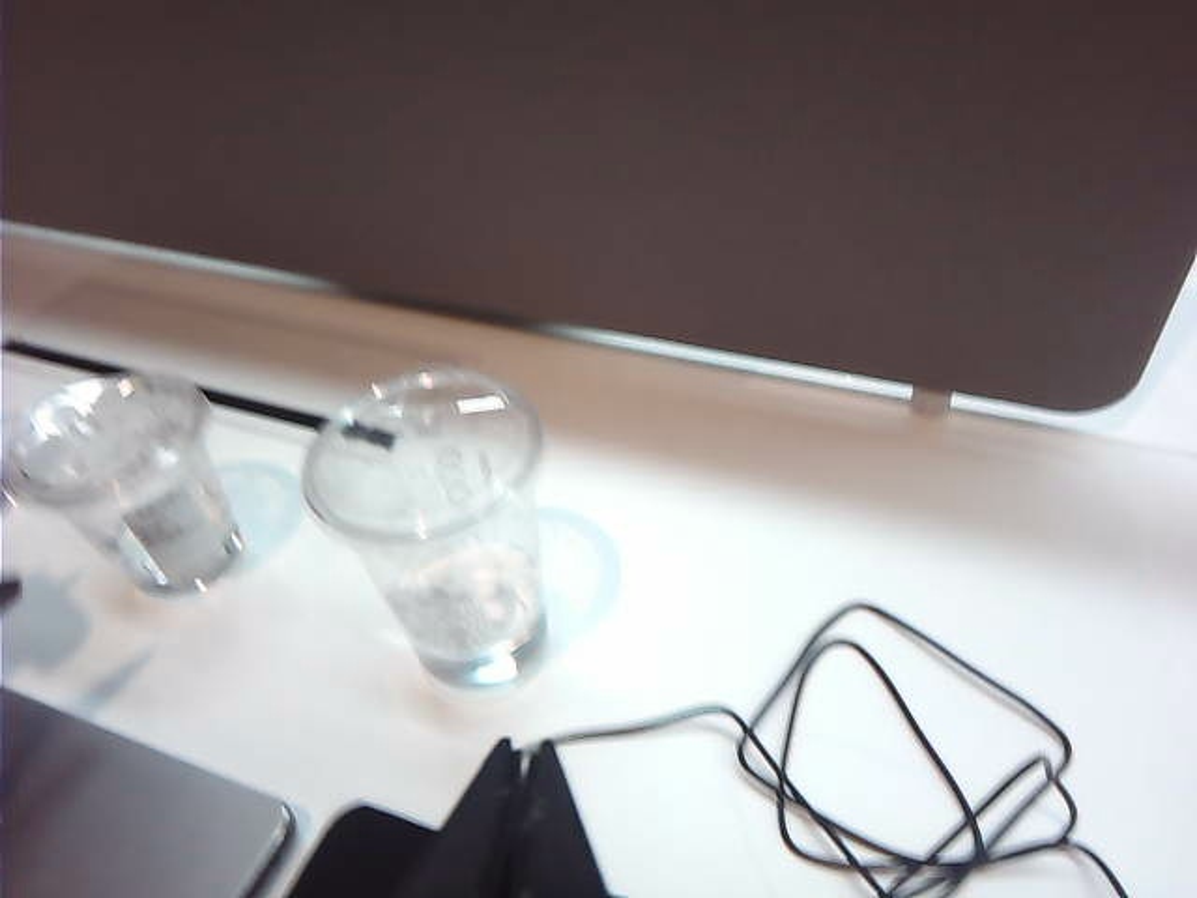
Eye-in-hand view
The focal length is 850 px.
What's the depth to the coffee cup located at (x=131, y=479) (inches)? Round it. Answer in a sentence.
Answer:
The z-distance from the camera to the coffee cup located at (x=131, y=479) is 16 inches.
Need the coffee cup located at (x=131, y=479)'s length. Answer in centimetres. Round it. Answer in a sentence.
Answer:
The longest side of the coffee cup located at (x=131, y=479) is approximately 12 centimetres.
